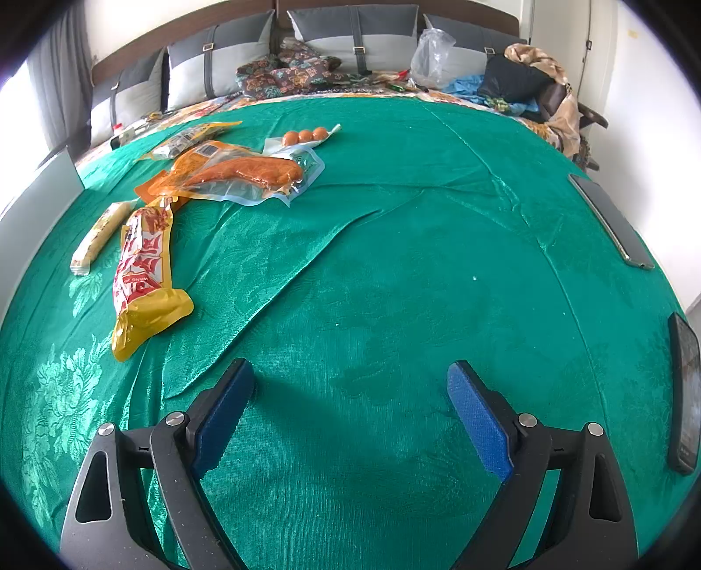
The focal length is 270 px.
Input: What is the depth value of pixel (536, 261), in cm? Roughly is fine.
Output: 16 cm
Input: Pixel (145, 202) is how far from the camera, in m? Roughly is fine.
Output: 0.22 m
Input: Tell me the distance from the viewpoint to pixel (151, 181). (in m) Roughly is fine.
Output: 0.24 m
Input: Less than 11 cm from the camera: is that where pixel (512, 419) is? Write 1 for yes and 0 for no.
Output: 1
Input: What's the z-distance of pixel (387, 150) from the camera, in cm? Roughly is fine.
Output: 26 cm
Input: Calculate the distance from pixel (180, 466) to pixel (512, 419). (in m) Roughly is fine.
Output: 0.10 m
